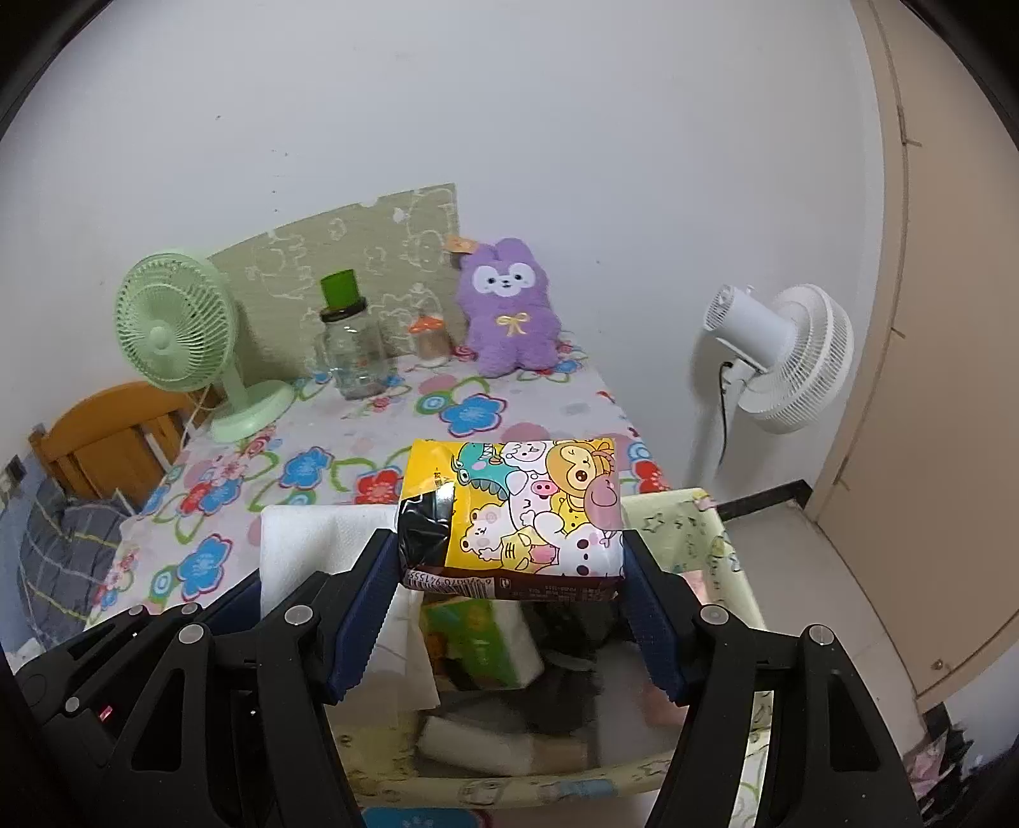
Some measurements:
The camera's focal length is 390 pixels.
Q: Told to pick the object farther left in the photo, which should the robot choose: the green lid or the green desk fan at [185, 351]?
[A] the green lid [B] the green desk fan
A: B
Q: From which side should air be blown at the white floor fan at [787, 372] to move it away from the photo's middle, right or left?
[A] left [B] right
A: A
Q: To slide the white floor fan at [787, 372] horizontally in the image until it touches the purple plush rabbit, which way does the white floor fan at [787, 372] move, left or right?
[A] left [B] right
A: A
Q: If the photo is flipped horizontally, on which side of the green desk fan at [185, 351] would the green lid appear: left or right?
[A] right [B] left
A: B
Q: Does the pale green fabric basket at [681, 530] appear somewhere other than right of the photo's centre?
[A] yes [B] no
A: B
